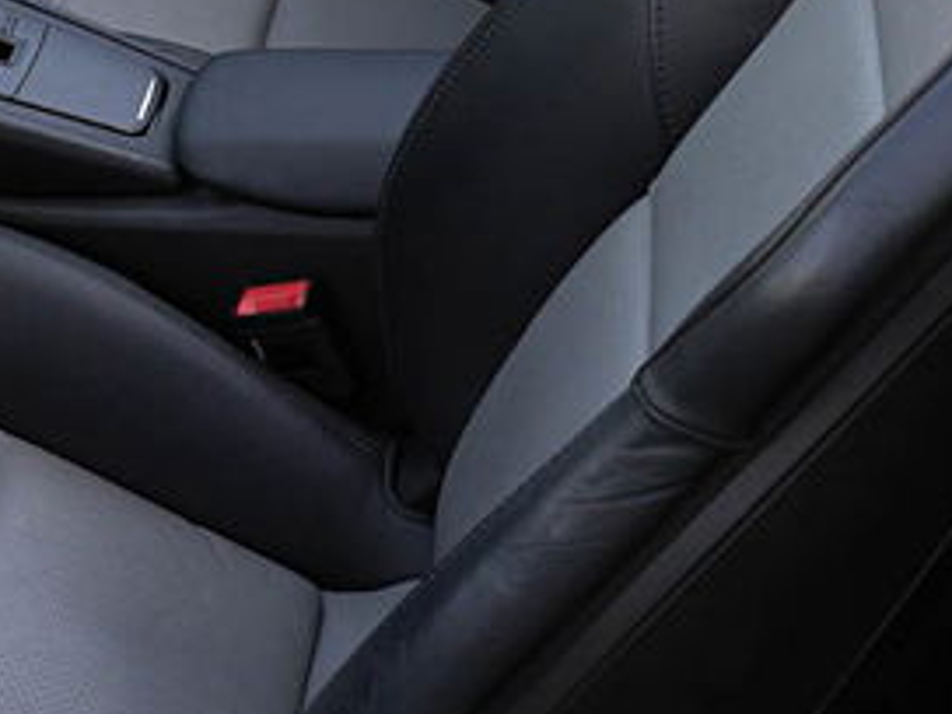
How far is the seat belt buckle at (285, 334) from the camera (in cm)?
127.8
